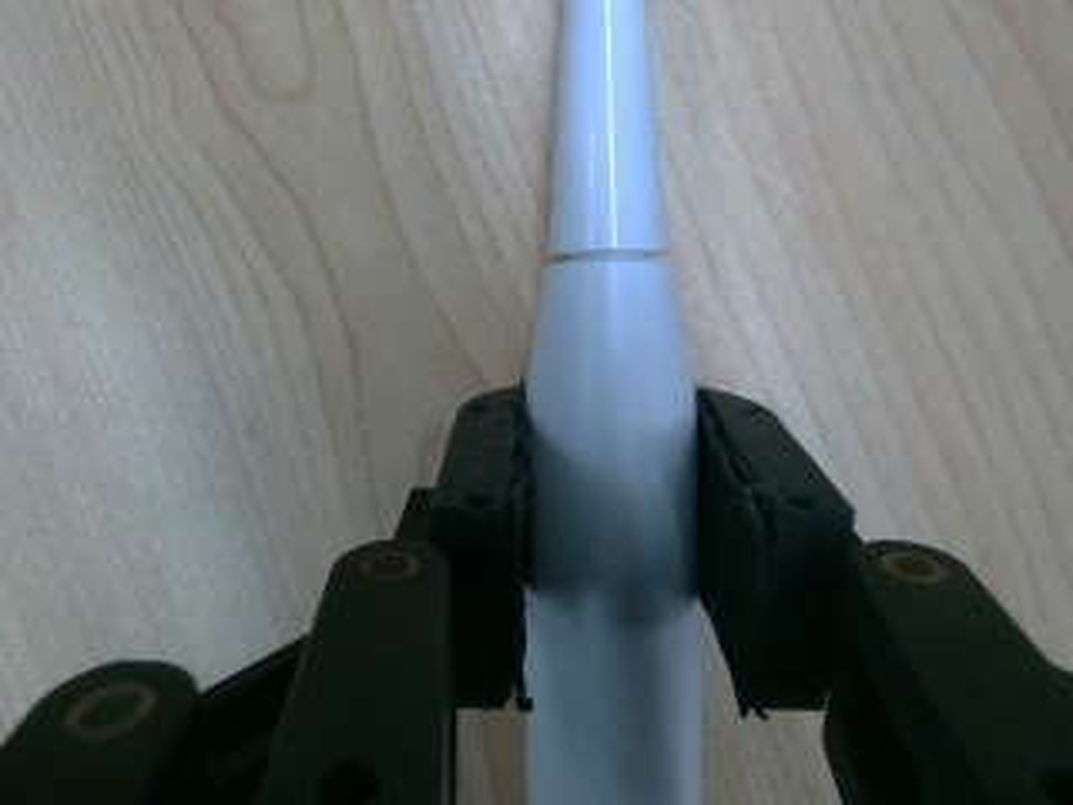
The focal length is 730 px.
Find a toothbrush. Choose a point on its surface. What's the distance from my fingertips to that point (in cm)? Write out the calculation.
Where the fingertips would meet: pixel (606, 444), depth ≈ 11.2 cm
Toothbrush: pixel (611, 608), depth ≈ 8.2 cm
Forward = object depth − fingertip depth = 8.2 − 11.2 = -3.0 cm
Right of the fingertips ≈ -0.2 cm
Down from the fingertips ≈ 1.7 cm
Straight-line distance = √(forward² + right² + down²) = √((-3.0)² + (-0.2)² + 1.7²) = 3.5 cm
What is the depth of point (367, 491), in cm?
11.3
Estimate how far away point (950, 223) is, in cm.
10.9
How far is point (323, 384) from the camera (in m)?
0.11
